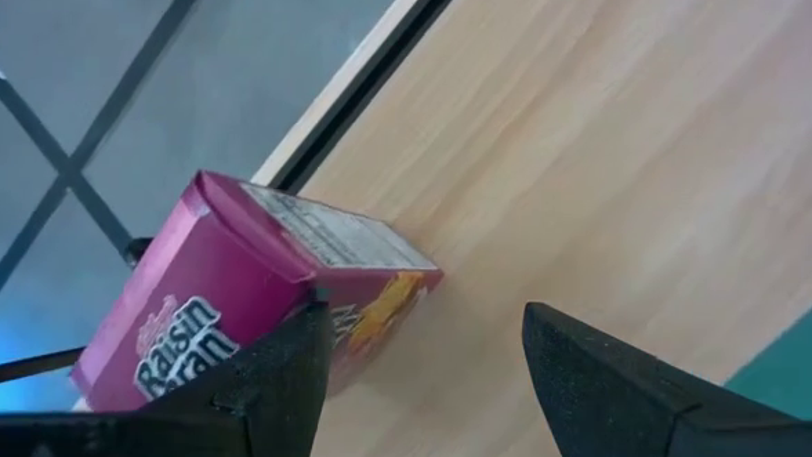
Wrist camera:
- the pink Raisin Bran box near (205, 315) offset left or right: 52 millimeters to the left.
